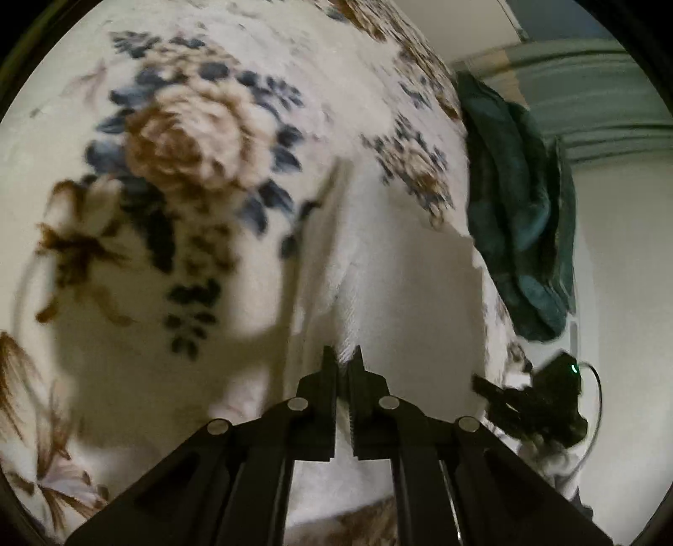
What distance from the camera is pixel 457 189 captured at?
45.3 centimetres

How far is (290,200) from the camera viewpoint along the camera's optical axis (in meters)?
0.163

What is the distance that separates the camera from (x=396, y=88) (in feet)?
1.092

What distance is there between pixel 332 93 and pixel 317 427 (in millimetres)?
280

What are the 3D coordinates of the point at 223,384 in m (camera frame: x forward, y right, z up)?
(0.116, -0.059, -0.052)

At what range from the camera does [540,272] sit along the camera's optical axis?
0.475m

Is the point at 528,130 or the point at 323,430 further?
the point at 528,130

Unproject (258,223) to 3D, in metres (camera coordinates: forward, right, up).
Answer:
(0.143, -0.047, 0.036)

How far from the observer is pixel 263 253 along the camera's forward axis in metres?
0.143

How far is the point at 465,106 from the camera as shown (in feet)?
2.064

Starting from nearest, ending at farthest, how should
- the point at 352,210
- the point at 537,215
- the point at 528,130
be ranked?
the point at 352,210, the point at 537,215, the point at 528,130

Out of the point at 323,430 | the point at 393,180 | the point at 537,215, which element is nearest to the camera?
the point at 323,430

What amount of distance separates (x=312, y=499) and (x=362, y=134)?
1.095ft

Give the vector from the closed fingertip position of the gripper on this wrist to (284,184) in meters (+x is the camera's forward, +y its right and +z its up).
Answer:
(0.031, -0.036, 0.102)

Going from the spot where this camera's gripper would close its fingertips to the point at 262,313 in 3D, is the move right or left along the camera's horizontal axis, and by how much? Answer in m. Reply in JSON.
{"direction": "left", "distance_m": 0.042}

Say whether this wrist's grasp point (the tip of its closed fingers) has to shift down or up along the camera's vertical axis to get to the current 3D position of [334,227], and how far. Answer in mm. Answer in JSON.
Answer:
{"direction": "up", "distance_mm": 75}

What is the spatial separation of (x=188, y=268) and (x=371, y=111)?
0.280 m

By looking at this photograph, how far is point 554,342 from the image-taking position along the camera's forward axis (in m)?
0.856

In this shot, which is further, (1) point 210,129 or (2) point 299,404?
(1) point 210,129

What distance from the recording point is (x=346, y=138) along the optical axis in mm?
221

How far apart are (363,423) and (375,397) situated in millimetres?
13

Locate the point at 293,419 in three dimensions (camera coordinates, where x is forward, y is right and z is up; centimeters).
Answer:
(6.9, -1.3, -4.1)

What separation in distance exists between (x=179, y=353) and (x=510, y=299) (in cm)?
84.3

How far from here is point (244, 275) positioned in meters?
0.133

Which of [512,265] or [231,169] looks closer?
[231,169]

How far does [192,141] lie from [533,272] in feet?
2.229

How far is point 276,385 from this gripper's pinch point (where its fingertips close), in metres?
0.044
